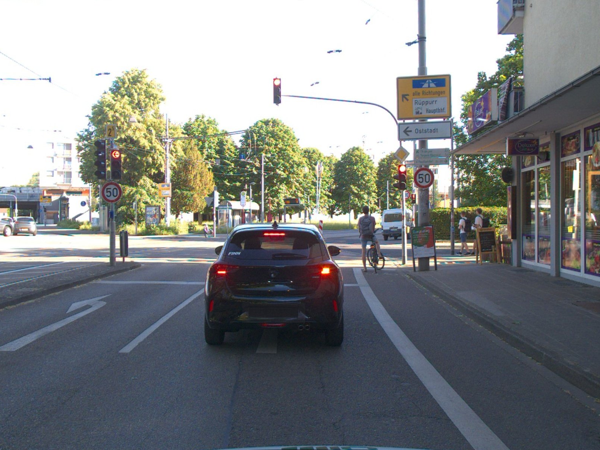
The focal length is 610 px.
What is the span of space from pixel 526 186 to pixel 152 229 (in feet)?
143

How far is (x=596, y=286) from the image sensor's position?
11.7 metres

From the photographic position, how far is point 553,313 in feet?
28.9

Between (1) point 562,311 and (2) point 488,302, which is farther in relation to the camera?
(2) point 488,302

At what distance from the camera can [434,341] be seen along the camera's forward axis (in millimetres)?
7686

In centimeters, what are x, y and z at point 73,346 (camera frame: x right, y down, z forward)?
(-268, 137, 716)

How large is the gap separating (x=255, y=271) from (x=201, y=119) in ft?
236

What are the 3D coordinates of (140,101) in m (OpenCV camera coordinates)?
(-15.48, -11.40, 58.50)

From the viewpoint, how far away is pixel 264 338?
24.2 ft

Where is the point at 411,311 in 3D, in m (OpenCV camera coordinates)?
(1.86, 1.37, 10.08)

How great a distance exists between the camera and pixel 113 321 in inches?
351

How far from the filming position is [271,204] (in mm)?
75512

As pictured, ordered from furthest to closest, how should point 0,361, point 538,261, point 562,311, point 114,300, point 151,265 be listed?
point 151,265, point 538,261, point 114,300, point 562,311, point 0,361

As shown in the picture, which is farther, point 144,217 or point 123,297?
point 144,217

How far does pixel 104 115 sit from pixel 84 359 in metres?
53.9

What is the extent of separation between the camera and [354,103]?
2074 centimetres

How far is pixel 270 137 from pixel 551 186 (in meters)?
62.1

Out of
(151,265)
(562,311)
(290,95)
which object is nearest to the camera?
(562,311)

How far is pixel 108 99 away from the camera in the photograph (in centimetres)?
5700

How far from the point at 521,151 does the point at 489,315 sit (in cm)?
611

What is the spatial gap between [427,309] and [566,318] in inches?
98.1

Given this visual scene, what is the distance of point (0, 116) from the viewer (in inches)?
1446

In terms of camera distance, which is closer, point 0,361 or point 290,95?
point 0,361
